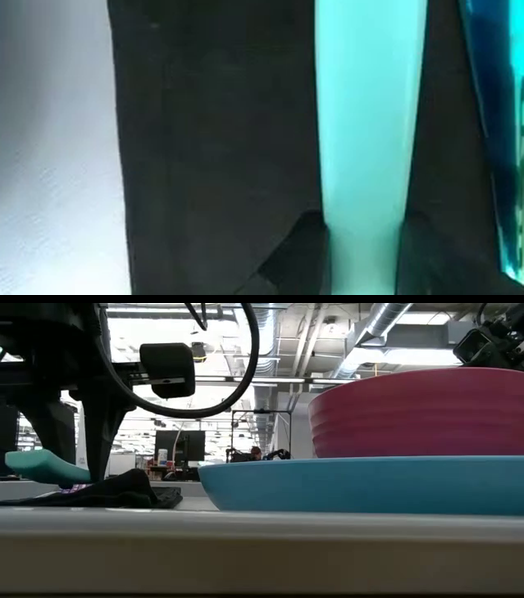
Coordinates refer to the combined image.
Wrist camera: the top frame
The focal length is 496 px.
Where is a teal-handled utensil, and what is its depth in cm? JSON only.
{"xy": [368, 50], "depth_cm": 8.5}
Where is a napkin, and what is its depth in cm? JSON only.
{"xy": [213, 98], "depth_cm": 13.2}
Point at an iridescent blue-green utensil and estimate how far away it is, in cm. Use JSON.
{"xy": [501, 68], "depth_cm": 11.5}
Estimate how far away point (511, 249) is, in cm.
12.5
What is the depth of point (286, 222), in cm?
13.8
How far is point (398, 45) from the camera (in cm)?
8.4
